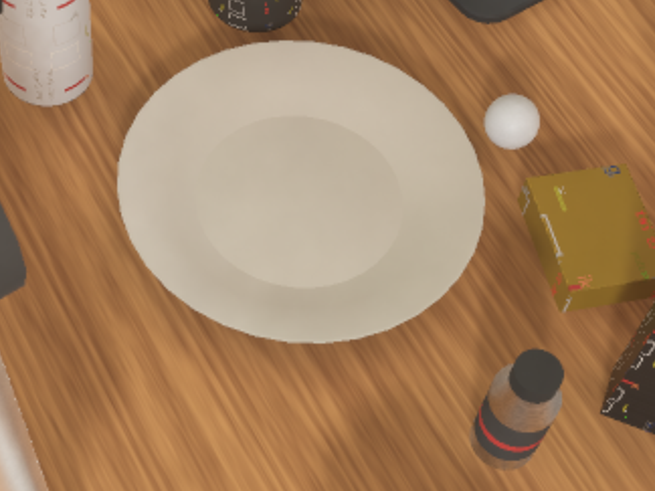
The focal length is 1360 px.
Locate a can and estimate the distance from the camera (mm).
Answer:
(43, 15), 911 mm

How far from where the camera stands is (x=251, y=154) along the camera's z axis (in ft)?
3.241

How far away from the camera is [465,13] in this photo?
1.083 m

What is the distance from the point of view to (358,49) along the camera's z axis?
105.8cm

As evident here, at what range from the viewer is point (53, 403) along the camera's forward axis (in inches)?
34.18

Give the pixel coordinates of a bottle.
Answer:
(518, 411)

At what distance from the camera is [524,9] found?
1.094 m

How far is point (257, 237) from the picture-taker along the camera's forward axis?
0.950 meters

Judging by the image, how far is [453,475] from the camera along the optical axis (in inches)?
34.35

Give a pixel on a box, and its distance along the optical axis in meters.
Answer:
[593,237], 0.950 meters
